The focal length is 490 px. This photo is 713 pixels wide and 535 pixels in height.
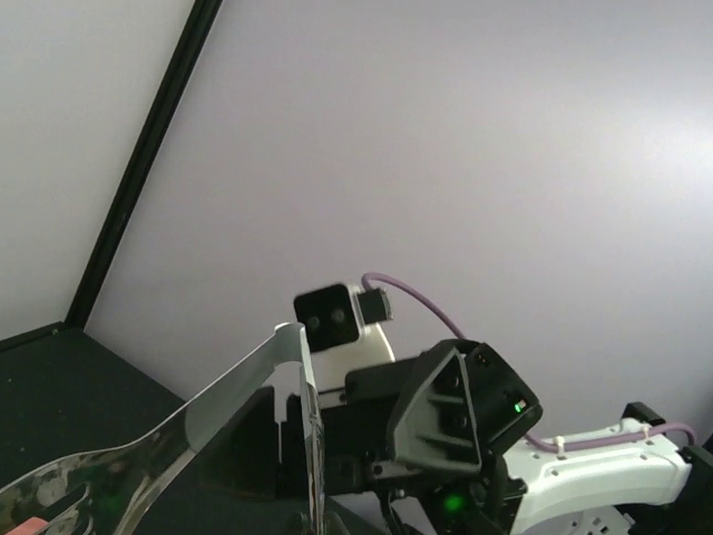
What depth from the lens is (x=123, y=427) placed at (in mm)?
699

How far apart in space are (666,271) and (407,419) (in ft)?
2.22

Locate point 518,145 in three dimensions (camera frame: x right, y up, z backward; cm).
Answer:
(24.1, 18.3, -75.2)

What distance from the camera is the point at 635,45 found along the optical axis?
0.71 m

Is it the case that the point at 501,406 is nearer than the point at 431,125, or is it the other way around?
the point at 501,406

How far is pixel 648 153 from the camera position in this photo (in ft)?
2.39

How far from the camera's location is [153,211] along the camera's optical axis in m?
0.85

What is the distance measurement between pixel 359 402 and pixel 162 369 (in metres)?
0.72

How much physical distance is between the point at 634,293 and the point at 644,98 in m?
0.28

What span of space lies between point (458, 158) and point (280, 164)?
0.29 meters

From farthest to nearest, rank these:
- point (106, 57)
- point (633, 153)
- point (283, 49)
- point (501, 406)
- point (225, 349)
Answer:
point (225, 349) > point (283, 49) > point (633, 153) > point (106, 57) > point (501, 406)

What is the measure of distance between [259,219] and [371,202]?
196mm

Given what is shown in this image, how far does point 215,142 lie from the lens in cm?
82.0

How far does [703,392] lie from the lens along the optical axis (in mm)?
766

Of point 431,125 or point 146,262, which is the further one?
point 146,262

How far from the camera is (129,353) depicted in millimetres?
901

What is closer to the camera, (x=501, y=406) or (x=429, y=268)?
(x=501, y=406)

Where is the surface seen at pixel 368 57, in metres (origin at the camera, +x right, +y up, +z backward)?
(0.017, 0.329, -0.765)

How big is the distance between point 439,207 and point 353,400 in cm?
53.9

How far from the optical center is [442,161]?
770 mm

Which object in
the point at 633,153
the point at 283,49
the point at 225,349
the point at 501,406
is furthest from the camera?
the point at 225,349

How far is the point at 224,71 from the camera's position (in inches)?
31.52

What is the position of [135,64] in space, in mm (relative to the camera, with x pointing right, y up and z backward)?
(-341, 314, -718)
